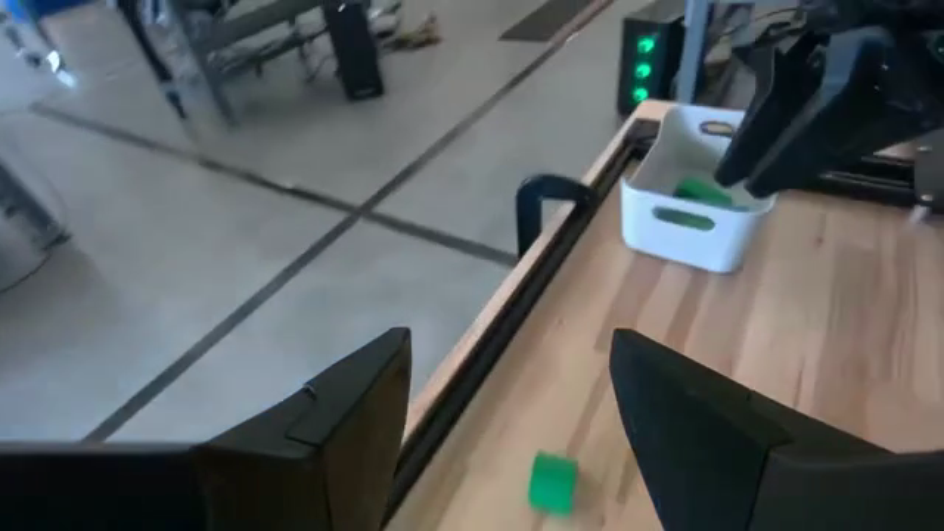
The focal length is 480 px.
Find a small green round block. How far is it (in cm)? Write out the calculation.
Position in the image: (552, 487)
Edge pixels: (530, 479), (573, 487)
Span in the image = sqrt((573 - 530)**2 + (487 - 479)**2) = 44 px
Actual span ~ 3.0 cm
Depth = focal length * actual span / span in the image = 480 * 3.0 / 44 = 32.7 cm
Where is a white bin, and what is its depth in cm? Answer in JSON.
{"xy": [702, 242], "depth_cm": 46.8}
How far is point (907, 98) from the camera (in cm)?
20.5
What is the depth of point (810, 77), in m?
0.258
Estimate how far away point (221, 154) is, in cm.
295.1
